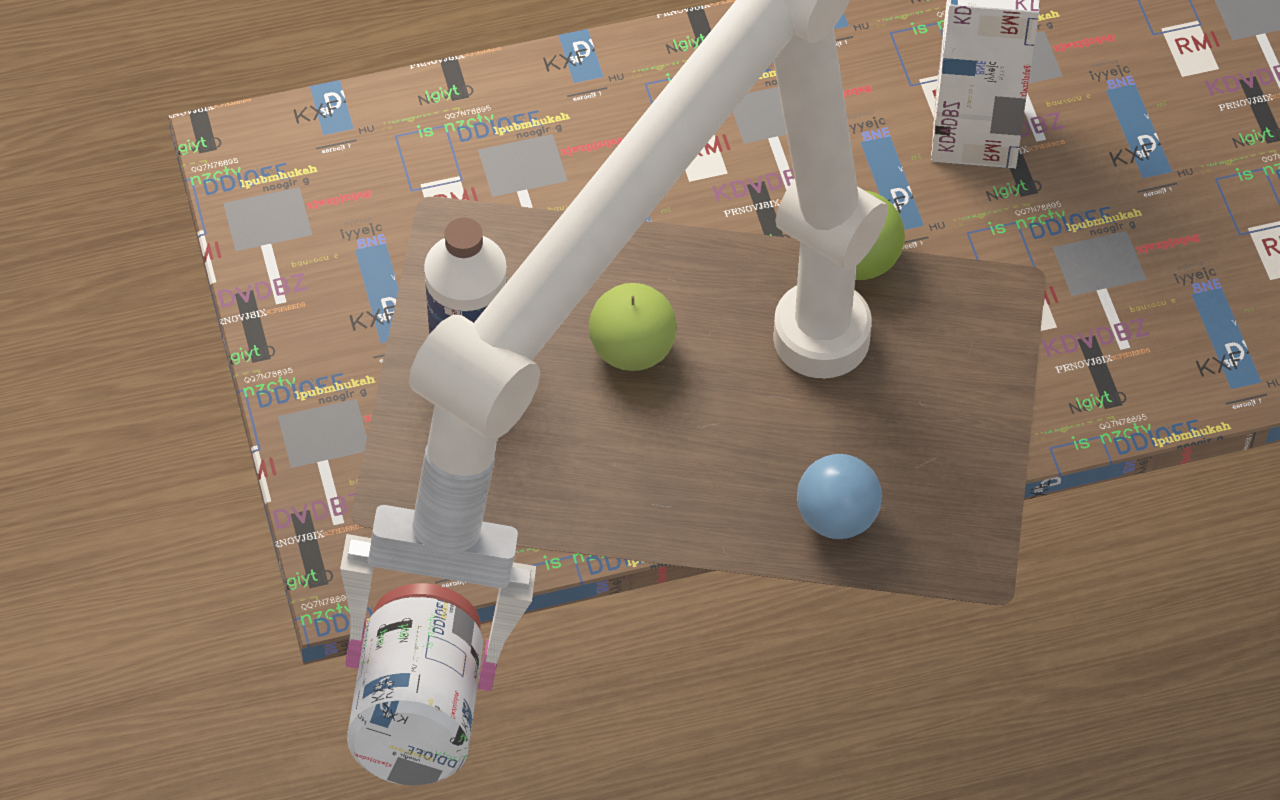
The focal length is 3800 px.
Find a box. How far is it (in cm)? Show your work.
Location: (983, 81)
Opposite edges: (938, 75), (1027, 85)
Apparent size = sqrt((1027 - 938)^2 + (85 - 75)^2) = 90 px
Physical size ≈ 7.4 cm
Depth = focal length * physical size / apparent size = 3800 * 7.4 / 90 = 312.4 cm
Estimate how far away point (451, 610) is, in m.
2.750
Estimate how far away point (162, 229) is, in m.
4.162
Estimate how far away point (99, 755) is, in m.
3.810
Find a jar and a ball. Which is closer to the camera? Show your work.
Jar: pixel (416, 685), depth ≈ 268.5 cm
Ball: pixel (839, 496), depth ≈ 295.7 cm
Comparison: 268.5 < 295.7
Closer: jar
